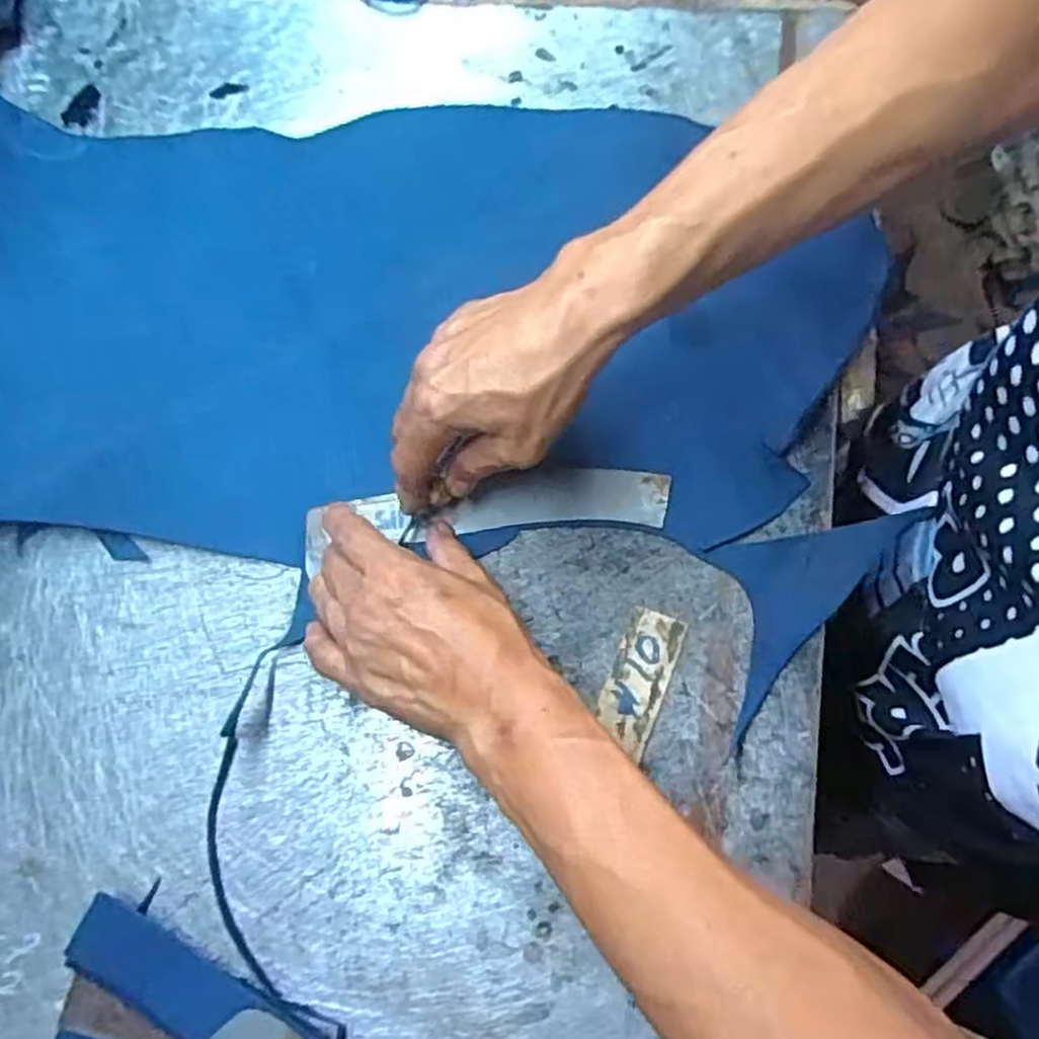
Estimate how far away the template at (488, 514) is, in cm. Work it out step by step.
Opposite edges: (305, 541), (669, 489)
Real size ≈ 21.5 cm
Apparent size = √((669 - 305)² + (541 - 489)²) = 368 px
Focal length ≈ 760 px
Distance from the camera = focal length × real size / apparent size = 760 × 21.5 / 368 = 44.4 cm
